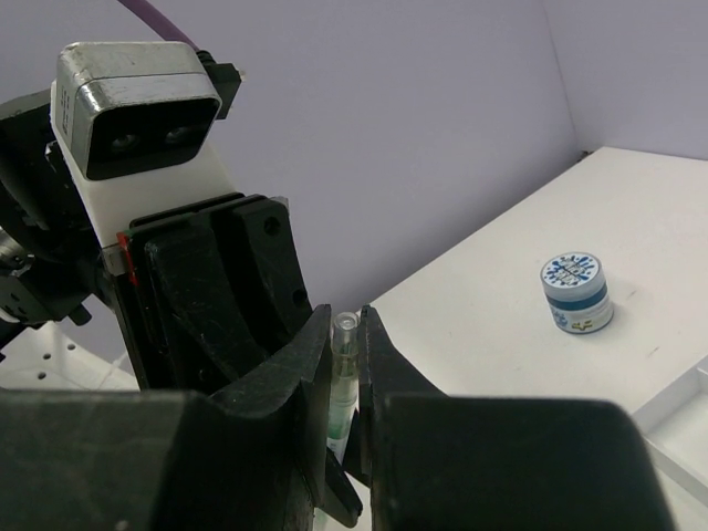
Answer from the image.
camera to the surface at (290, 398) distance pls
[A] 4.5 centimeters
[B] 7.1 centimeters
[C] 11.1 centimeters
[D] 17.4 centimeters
[B] 7.1 centimeters
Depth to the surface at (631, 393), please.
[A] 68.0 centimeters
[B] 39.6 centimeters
[B] 39.6 centimeters
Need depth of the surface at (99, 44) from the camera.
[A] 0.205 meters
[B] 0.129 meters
[B] 0.129 meters
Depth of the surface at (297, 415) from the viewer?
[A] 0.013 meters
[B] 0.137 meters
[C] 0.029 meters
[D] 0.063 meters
[D] 0.063 meters
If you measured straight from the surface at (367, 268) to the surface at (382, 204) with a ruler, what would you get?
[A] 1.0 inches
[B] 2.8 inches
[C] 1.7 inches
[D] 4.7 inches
[D] 4.7 inches
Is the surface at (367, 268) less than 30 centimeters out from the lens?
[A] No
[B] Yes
[A] No
